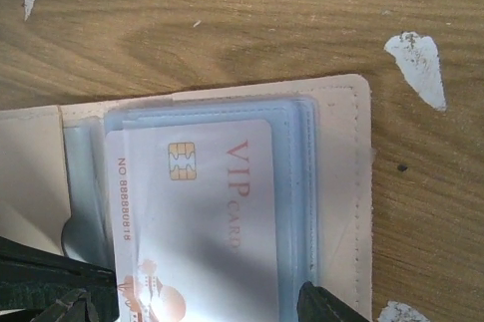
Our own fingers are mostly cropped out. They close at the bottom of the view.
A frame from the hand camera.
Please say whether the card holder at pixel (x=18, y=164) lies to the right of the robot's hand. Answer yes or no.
No.
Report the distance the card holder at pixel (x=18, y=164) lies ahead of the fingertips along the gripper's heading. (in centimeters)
Approximately 7.2 centimeters.
